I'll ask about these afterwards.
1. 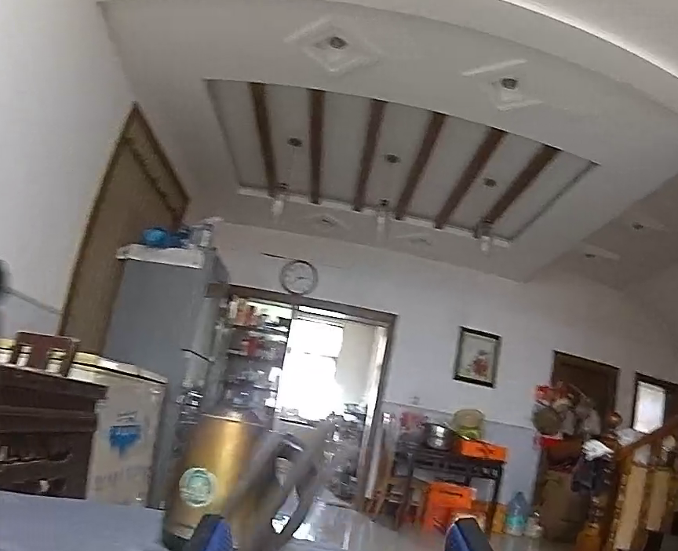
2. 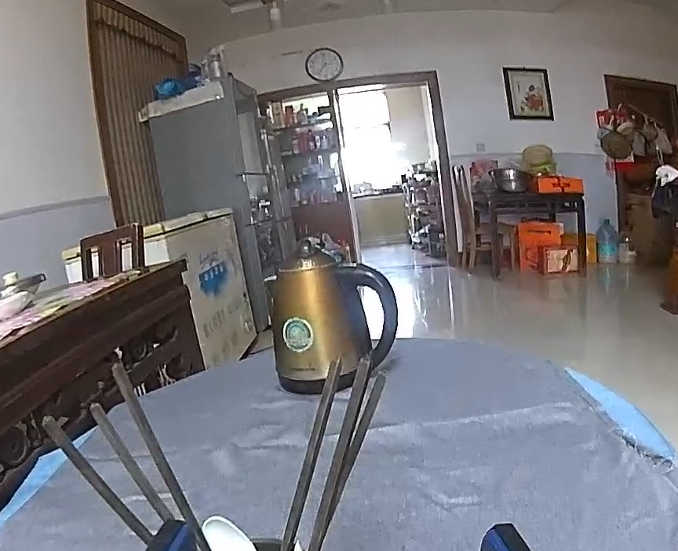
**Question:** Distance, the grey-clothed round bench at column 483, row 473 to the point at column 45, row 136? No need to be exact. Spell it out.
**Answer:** Two hundred forty-eight centimetres.

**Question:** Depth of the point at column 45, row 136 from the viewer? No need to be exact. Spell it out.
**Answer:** Two hundred seven centimetres.

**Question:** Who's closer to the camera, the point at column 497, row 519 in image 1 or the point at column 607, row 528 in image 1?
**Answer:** The point at column 607, row 528 in image 1.

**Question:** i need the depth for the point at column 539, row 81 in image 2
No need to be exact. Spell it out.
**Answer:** Four hundred forty-seven centimetres.

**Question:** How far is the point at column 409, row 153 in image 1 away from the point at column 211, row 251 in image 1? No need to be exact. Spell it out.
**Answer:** One hundred sixty-one centimetres.

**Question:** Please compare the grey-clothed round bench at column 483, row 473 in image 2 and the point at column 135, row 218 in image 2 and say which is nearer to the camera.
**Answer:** The grey-clothed round bench at column 483, row 473 in image 2.

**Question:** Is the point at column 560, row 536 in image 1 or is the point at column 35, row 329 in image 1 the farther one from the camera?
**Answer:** The point at column 560, row 536 in image 1.

